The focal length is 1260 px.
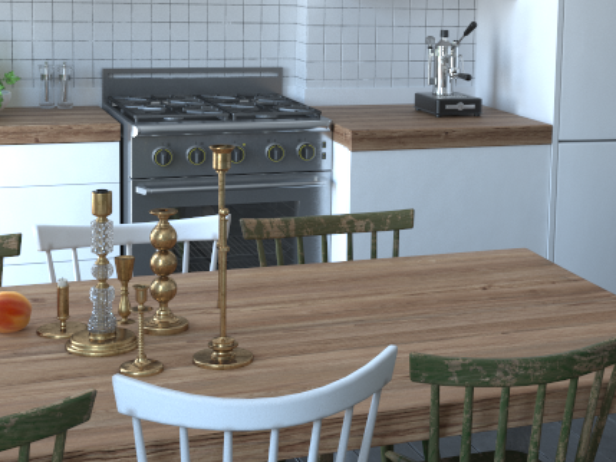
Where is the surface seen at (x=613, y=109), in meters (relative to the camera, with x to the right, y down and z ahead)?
(1.13, -0.45, 4.60)

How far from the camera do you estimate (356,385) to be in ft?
6.69

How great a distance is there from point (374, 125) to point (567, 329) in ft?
6.37

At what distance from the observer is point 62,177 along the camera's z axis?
14.5 ft

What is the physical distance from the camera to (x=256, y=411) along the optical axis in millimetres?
1961

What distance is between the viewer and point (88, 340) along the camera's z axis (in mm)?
2520

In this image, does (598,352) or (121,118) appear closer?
(598,352)

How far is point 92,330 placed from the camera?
2529 mm

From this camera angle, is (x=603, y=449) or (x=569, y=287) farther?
(x=603, y=449)

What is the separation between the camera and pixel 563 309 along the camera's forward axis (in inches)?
110

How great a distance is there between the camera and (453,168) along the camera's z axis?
176 inches

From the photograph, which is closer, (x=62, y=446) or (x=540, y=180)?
(x=62, y=446)

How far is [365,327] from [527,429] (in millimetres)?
708

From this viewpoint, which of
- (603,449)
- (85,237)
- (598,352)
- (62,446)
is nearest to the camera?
(62,446)

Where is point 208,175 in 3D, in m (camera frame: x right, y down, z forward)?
(-0.34, -0.19, 4.43)

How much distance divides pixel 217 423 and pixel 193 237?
4.07 feet

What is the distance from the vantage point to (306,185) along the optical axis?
14.6 ft

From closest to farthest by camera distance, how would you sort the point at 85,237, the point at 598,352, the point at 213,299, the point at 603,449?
the point at 598,352 < the point at 213,299 < the point at 85,237 < the point at 603,449

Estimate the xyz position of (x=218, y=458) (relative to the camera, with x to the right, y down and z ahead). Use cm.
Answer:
(-14, 36, 211)

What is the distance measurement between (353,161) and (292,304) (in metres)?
1.60

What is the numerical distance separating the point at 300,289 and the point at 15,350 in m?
0.69

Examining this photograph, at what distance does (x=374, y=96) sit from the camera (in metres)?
5.07

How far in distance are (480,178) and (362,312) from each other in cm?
185
